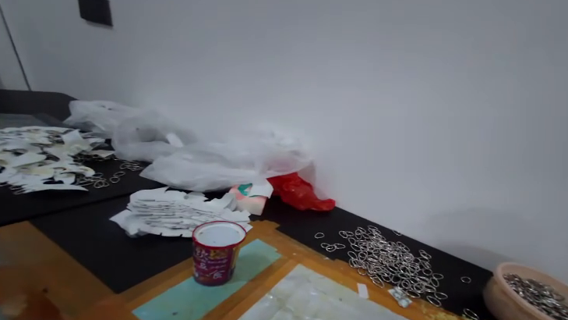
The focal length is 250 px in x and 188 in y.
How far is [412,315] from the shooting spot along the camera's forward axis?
351 mm

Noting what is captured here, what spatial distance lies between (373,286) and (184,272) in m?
0.348

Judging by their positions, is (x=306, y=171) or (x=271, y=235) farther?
(x=306, y=171)

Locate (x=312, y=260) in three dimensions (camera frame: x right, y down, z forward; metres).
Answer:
(0.058, 0.272, 0.460)

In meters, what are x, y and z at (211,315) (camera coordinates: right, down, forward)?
(-0.106, 0.296, 0.321)

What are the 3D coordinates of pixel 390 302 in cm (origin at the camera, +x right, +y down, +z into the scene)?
(19.2, 34.2, 37.3)

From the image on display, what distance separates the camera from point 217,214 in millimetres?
545

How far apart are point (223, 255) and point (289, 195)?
33.0cm

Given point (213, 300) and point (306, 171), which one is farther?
point (306, 171)

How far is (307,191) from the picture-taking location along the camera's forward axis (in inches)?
25.98

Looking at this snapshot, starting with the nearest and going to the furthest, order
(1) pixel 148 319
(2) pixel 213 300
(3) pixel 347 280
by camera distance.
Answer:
(1) pixel 148 319 → (2) pixel 213 300 → (3) pixel 347 280

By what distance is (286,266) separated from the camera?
0.437 metres

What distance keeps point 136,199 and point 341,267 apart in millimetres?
478

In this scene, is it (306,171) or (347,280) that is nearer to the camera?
(347,280)

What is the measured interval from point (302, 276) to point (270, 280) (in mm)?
61

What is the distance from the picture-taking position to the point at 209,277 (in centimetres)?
35.8

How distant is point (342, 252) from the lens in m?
0.504

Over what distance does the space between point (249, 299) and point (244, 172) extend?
1.349 ft

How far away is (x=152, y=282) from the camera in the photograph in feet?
1.216

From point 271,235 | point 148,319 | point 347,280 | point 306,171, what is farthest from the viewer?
point 306,171

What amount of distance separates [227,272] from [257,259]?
87mm

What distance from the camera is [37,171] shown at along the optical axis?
24.69 inches

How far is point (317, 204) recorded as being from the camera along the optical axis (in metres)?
0.647
